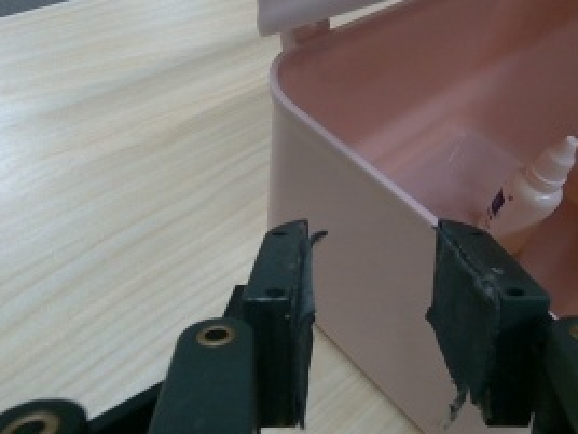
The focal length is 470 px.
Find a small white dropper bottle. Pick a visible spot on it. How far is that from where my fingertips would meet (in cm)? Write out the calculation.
Where the fingertips would meet: pixel (376, 255), depth ≈ 11.4 cm
Small white dropper bottle: pixel (529, 195), depth ≈ 25.6 cm
Forward = object depth - fingertip depth = 25.6 - 11.4 = 14.2 cm
Right of the fingertips ≈ 9.6 cm
Down from the fingertips ≈ -2.4 cm
Distance = √(forward² + right² + down²) = √(14.2² + 9.6² + (-2.4)²) = 17.3 cm
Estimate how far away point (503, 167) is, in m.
0.342
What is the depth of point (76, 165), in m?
0.282
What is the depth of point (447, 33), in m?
0.263
